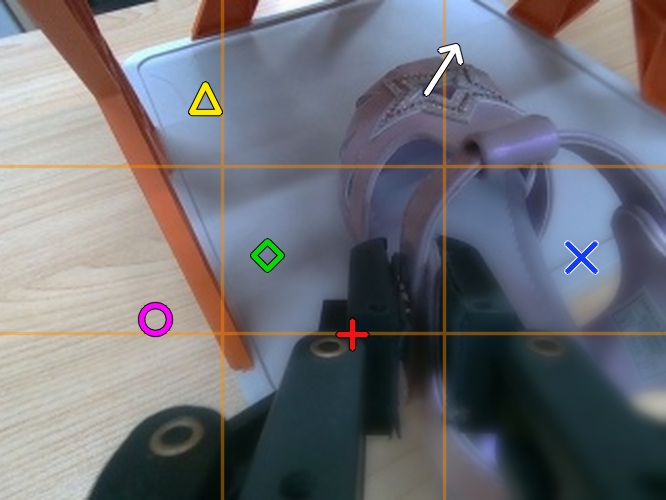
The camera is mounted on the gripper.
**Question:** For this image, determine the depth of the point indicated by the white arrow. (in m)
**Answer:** 0.269 m.

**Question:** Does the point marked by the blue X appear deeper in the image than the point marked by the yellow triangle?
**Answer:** No.

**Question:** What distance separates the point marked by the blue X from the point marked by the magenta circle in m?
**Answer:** 0.170 m.

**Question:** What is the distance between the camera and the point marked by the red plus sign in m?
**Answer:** 0.078 m.

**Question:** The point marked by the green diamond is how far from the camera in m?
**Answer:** 0.186 m.

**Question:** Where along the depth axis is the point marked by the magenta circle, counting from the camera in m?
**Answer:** 0.182 m.

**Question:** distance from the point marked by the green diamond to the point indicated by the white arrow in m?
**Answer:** 0.181 m.

